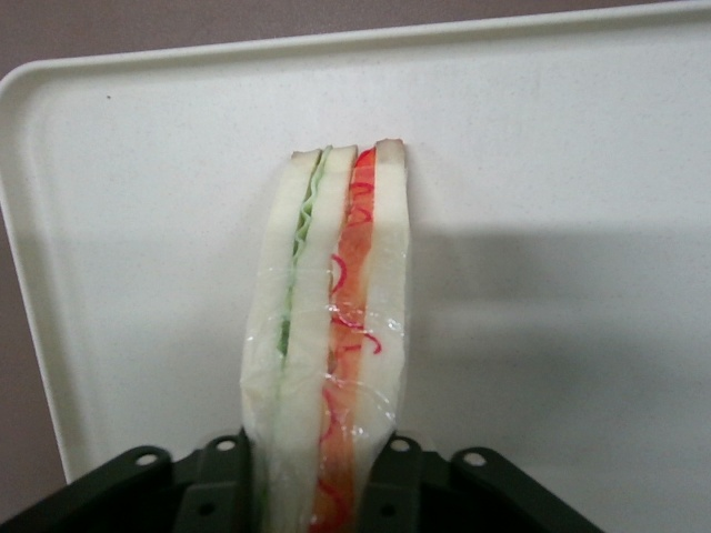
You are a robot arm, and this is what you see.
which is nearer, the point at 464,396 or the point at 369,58 the point at 369,58
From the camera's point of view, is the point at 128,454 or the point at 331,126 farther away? the point at 331,126
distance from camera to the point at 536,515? 89 mm
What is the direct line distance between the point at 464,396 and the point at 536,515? 107 mm
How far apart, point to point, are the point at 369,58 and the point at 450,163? 52 mm
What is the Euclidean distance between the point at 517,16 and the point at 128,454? 192 mm
